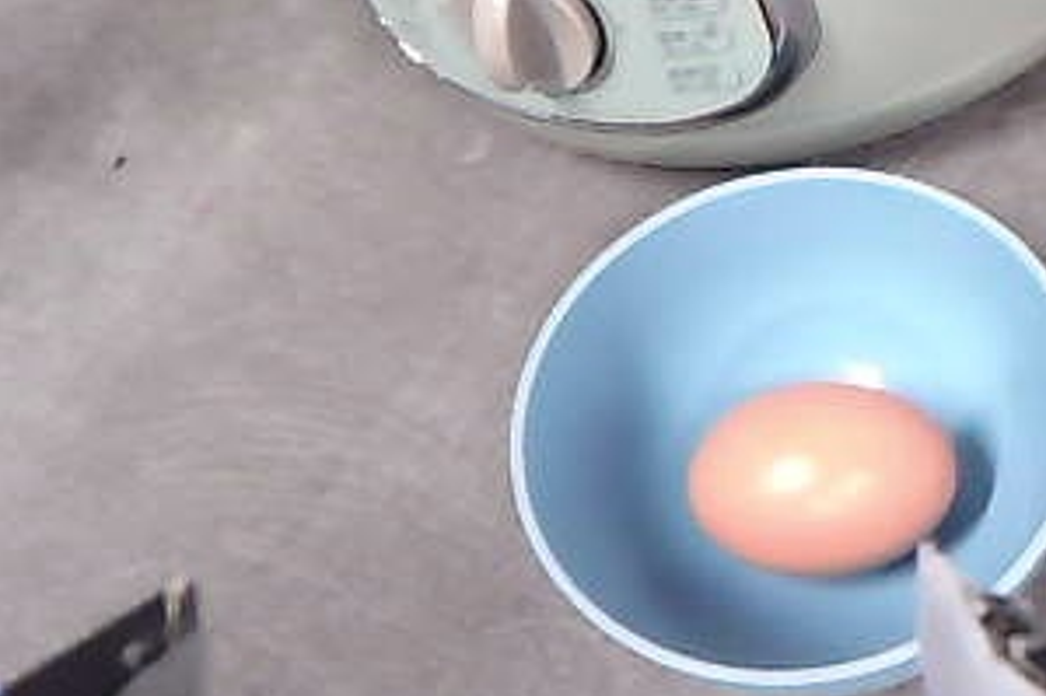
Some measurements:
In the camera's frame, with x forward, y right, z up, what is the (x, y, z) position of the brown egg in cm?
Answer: (33.4, 5.3, -3.3)
